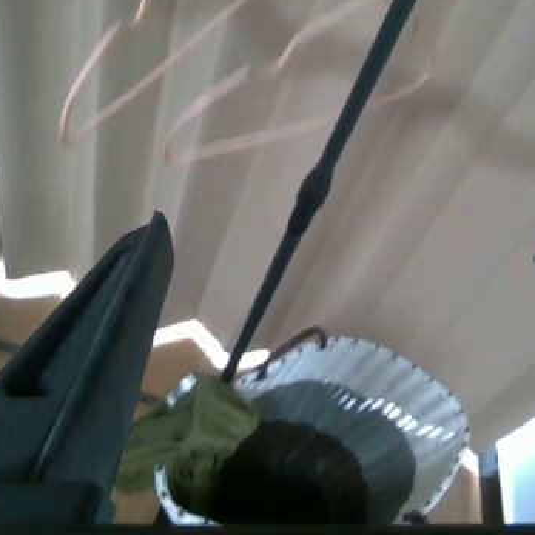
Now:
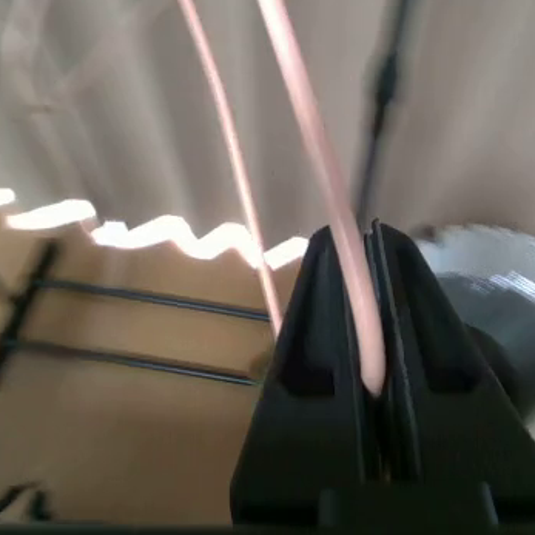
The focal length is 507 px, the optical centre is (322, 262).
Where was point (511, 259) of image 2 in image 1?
[385, 378]
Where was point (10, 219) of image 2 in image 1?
out of view
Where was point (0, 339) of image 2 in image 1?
out of view
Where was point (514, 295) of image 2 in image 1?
[379, 416]
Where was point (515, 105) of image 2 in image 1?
[411, 248]
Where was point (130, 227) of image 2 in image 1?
[16, 274]
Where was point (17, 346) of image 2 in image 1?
out of view
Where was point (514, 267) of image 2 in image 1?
[386, 387]
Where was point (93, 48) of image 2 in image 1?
[51, 96]
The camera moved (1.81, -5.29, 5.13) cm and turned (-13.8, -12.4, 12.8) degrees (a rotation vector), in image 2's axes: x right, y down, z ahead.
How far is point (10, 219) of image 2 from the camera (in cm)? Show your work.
Same point in image 1: out of view, so can't triangulate
Estimated depth: about 119.6 cm
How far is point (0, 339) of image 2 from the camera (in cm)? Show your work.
Same point in image 1: out of view, so can't triangulate
Estimated depth: about 107.6 cm
